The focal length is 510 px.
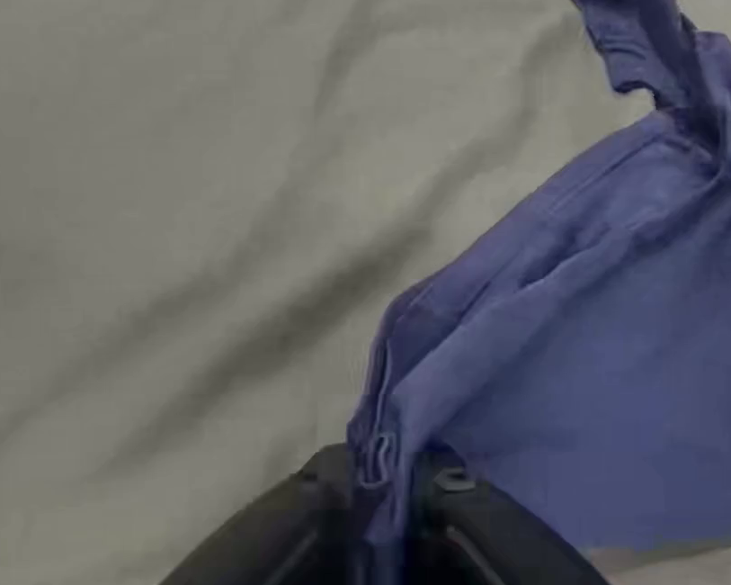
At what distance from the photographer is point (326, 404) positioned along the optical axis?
190 millimetres

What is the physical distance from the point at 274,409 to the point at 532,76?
0.813ft

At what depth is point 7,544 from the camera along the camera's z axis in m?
0.147

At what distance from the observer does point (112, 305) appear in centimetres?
19.3

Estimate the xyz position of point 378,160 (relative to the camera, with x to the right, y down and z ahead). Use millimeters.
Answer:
(6, -64, 242)

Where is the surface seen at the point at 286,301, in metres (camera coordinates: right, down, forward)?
(-0.032, 0.004, 0.205)

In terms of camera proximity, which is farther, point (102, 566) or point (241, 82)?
point (241, 82)

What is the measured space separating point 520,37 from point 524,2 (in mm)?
53

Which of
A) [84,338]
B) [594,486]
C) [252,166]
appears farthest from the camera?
[252,166]

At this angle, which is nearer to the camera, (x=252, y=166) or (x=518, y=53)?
(x=252, y=166)

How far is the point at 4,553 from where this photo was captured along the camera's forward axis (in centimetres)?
14.5

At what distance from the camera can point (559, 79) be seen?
0.293 m

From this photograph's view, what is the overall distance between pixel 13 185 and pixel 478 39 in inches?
11.28

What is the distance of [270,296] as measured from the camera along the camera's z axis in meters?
0.205

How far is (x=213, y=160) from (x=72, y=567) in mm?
183

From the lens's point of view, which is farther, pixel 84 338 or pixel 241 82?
pixel 241 82

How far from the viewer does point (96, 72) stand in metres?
0.246

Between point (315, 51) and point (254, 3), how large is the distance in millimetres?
64

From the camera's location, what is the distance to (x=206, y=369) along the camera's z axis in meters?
0.189

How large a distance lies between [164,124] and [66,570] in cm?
20.4

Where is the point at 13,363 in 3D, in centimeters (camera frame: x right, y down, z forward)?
(-14.1, 3.3, 17.5)

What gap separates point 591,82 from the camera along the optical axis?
0.973ft

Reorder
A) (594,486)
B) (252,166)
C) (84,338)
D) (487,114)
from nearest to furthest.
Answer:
(594,486), (84,338), (252,166), (487,114)
